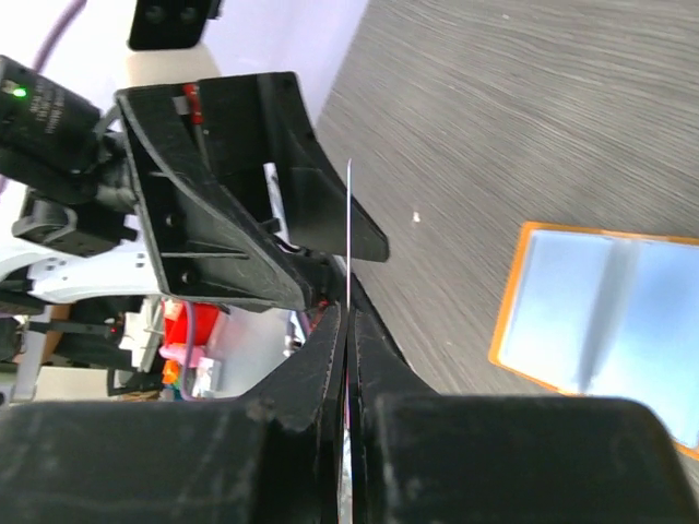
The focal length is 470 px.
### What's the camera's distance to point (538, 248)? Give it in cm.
31.1 cm.

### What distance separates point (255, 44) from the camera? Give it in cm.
68.2 cm.

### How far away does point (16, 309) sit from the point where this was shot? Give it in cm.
51.5 cm.

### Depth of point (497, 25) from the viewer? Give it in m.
0.406 m.

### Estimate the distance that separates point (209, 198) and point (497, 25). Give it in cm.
32.5 cm.

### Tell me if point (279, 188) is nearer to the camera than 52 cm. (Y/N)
Y.

